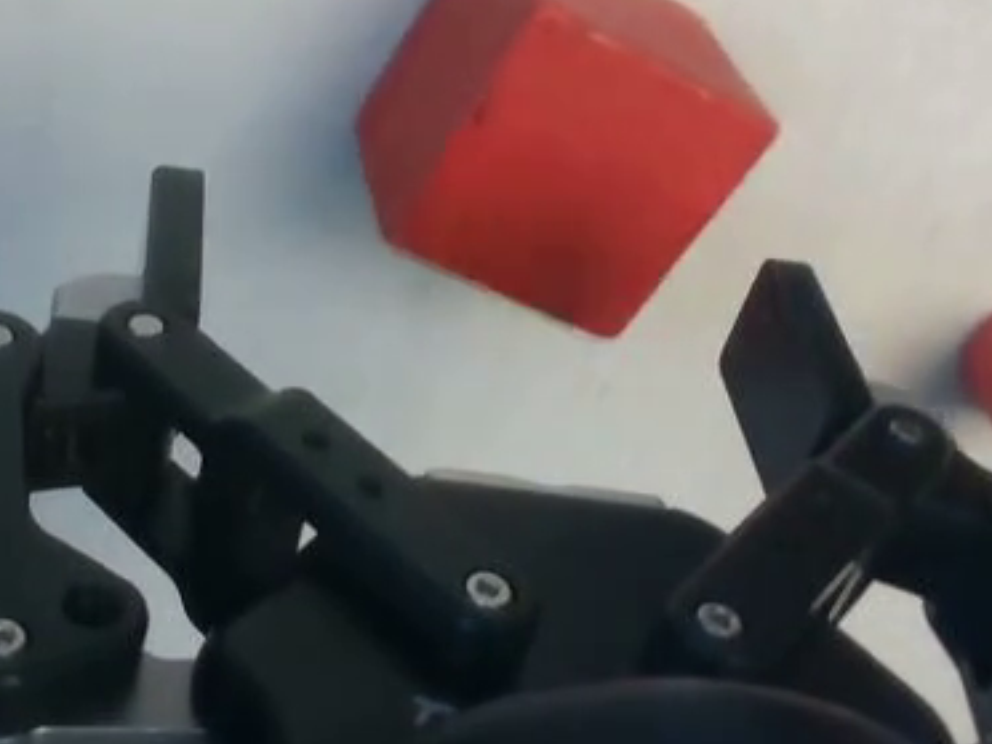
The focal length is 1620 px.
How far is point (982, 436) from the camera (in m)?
0.38
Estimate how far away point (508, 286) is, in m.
0.29
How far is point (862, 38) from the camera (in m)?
0.32
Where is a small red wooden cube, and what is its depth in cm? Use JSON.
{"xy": [564, 113], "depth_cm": 26.5}
